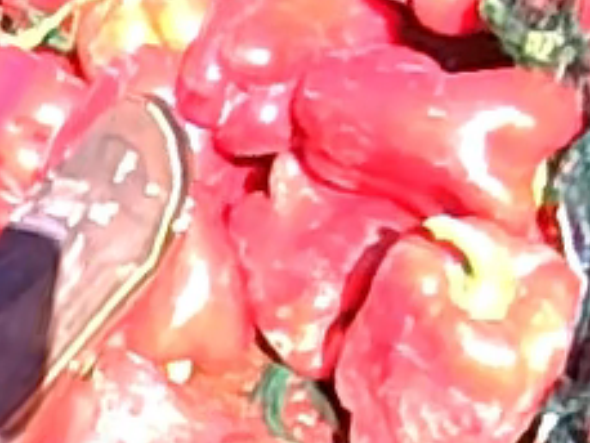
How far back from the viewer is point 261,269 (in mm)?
714

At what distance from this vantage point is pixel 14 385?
0.661 metres

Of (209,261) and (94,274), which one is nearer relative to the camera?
(94,274)

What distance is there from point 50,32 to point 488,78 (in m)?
0.370

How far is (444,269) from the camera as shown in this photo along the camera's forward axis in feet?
2.030

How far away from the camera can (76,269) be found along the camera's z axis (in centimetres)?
64.9

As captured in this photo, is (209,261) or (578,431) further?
(209,261)

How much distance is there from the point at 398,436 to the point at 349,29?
0.758 feet

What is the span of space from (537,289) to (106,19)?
36.3cm

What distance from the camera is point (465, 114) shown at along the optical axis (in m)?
0.651

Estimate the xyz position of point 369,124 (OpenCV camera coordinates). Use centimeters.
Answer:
(3.4, -4.4, 66.4)

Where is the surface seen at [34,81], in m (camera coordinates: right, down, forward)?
(-0.154, -0.083, 0.853)

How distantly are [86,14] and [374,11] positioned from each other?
0.722 feet

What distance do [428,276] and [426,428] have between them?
6.9 cm

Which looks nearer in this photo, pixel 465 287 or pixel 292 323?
pixel 465 287

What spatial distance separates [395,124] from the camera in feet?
2.156

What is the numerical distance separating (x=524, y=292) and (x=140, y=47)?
28.6cm

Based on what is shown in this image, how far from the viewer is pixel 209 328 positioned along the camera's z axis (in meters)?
0.698

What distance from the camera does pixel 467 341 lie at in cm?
59.4

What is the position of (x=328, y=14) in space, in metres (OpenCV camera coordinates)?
(0.018, -0.110, 0.767)

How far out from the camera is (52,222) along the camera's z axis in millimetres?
676
